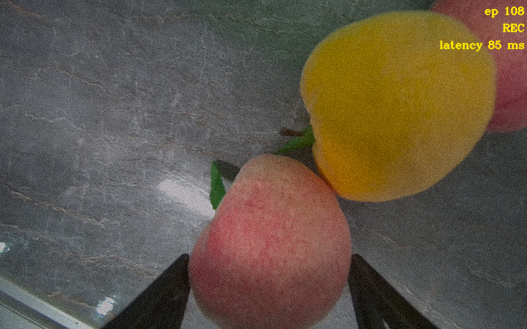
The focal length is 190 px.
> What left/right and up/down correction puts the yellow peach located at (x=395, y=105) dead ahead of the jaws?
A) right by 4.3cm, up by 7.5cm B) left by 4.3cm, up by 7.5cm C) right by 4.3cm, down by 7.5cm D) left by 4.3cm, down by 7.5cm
A
